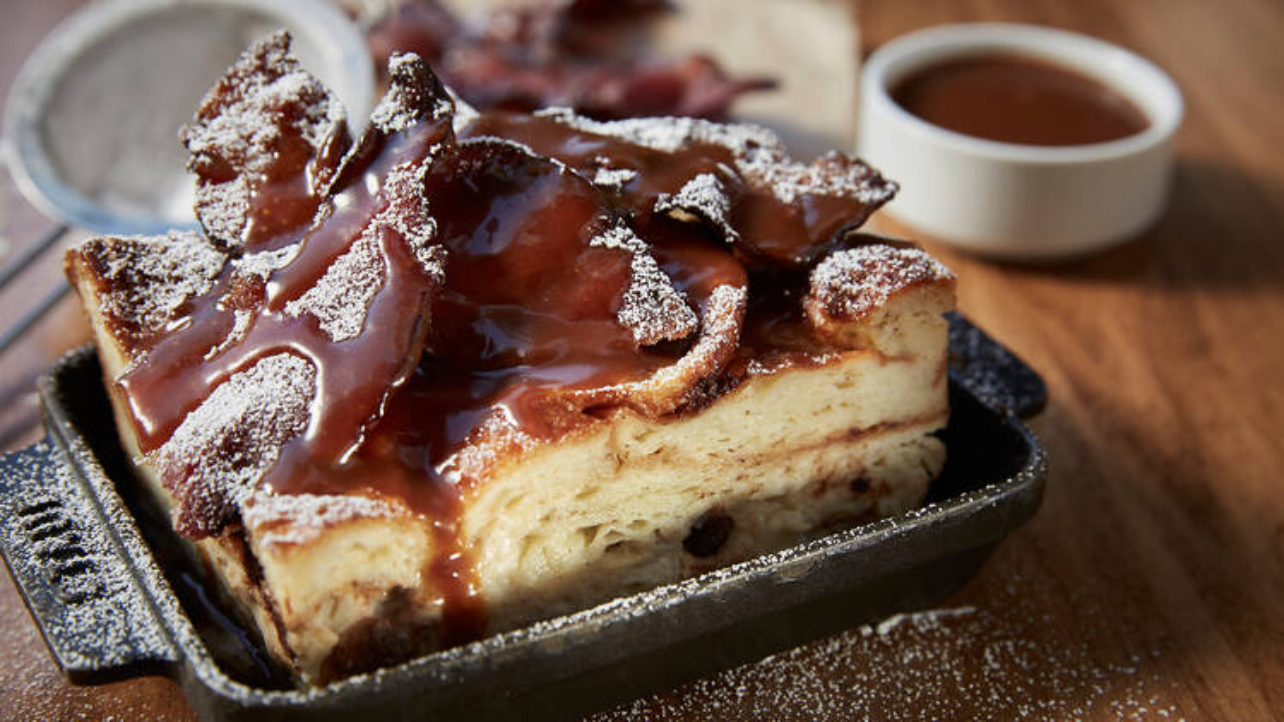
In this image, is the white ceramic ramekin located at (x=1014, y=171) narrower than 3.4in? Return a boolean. True
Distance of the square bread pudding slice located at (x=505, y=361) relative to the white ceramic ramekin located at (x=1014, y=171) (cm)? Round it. That's roughly 15cm.
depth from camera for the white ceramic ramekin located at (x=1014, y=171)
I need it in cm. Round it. It's 37cm away.
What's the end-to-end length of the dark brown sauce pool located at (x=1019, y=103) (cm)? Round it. I'd say 5cm.
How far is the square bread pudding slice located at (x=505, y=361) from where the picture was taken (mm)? Depth: 261mm.
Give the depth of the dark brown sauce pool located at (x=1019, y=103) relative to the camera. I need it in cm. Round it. About 40cm.
